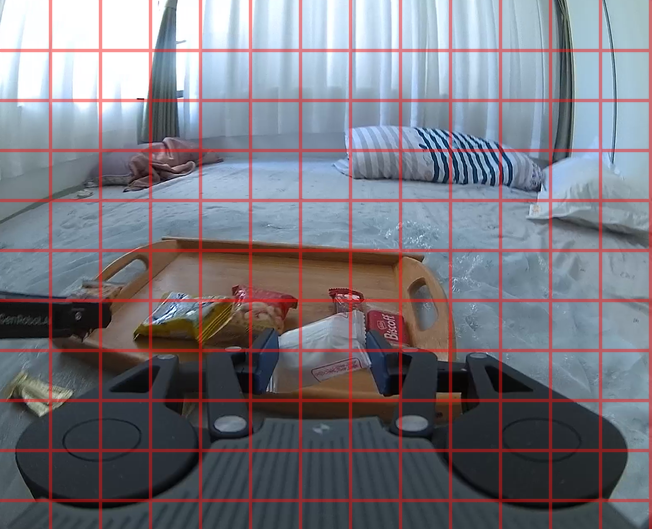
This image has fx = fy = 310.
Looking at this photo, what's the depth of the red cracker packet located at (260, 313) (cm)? 24.1 cm
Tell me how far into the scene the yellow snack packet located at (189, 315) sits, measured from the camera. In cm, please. 24.6 cm
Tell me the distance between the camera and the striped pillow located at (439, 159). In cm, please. 112.9 cm
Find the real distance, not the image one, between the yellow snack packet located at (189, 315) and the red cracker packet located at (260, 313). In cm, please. 6.5 cm
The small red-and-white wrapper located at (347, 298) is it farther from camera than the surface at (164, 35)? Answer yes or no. no
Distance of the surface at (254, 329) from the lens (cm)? 22.9 cm
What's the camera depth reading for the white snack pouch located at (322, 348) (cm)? 13.4 cm
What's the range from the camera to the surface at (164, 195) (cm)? 83.8 cm
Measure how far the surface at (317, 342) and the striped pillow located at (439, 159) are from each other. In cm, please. 118.1 cm
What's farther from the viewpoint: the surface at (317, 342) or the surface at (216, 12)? the surface at (216, 12)
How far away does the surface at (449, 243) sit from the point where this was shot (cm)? 42.1 cm
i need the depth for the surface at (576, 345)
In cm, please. 24.6 cm
